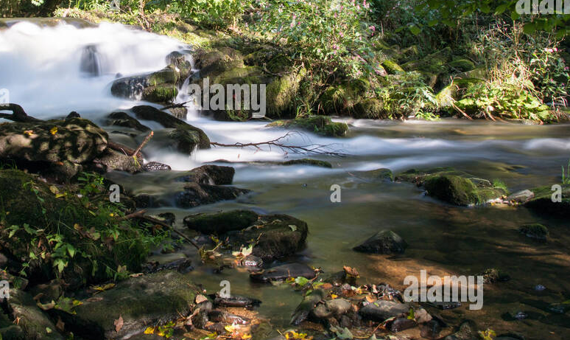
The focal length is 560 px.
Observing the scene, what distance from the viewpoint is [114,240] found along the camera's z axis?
460 centimetres

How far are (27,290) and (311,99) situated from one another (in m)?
10.2

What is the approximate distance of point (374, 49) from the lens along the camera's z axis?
49.4 ft

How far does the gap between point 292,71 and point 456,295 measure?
9.55m

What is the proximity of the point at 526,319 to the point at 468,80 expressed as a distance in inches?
414

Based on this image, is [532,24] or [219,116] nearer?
[532,24]

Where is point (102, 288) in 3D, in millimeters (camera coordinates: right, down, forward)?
(-1371, 891, 4145)

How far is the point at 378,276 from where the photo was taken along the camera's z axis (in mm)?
4833

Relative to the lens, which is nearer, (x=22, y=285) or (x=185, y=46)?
(x=22, y=285)

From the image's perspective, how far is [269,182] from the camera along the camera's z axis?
7.93 metres

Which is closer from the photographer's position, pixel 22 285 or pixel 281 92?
pixel 22 285

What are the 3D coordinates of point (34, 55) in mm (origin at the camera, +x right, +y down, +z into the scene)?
(-6637, -3021, 14106)

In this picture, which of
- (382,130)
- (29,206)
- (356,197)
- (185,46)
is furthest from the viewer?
(185,46)

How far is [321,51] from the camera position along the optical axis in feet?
42.8

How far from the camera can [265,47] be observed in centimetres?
1447

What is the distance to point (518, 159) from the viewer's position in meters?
9.70

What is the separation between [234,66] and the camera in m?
13.7

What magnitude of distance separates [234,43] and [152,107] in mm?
5491

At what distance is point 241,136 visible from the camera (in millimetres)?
10865

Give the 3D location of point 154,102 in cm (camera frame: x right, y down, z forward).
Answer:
(-304, -157, 1269)

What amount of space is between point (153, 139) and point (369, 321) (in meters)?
5.58

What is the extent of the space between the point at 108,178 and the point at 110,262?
280 centimetres

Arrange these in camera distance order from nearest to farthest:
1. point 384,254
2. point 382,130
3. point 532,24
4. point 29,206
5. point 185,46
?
point 532,24 → point 29,206 → point 384,254 → point 382,130 → point 185,46
